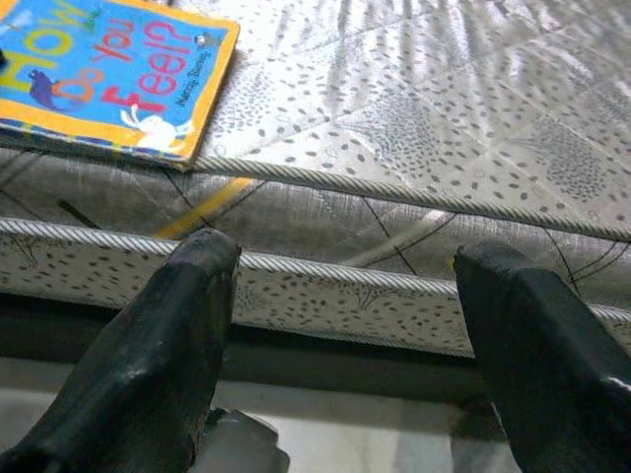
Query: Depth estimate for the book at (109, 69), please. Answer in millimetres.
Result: 297 mm
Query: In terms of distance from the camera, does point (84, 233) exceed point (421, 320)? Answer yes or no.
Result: No
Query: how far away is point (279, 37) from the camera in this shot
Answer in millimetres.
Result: 397 mm
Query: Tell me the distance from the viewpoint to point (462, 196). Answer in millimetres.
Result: 312 mm
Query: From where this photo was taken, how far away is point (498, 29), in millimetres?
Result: 492 mm
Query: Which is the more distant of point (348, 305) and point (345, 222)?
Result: Point (348, 305)
